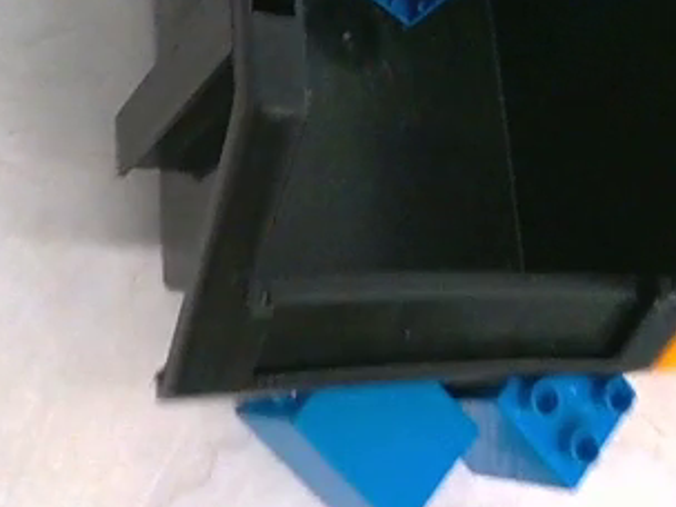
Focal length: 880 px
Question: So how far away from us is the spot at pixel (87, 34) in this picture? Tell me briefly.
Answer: About 0.203 m from the camera.

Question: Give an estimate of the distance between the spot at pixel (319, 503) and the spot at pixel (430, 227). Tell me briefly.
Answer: About 0.075 m apart.

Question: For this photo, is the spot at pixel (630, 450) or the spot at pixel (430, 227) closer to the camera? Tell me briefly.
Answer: The spot at pixel (430, 227) is closer.

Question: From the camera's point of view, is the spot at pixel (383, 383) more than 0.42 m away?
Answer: no

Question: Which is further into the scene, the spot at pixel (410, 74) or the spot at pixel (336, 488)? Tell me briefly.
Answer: The spot at pixel (410, 74) lies farther out.

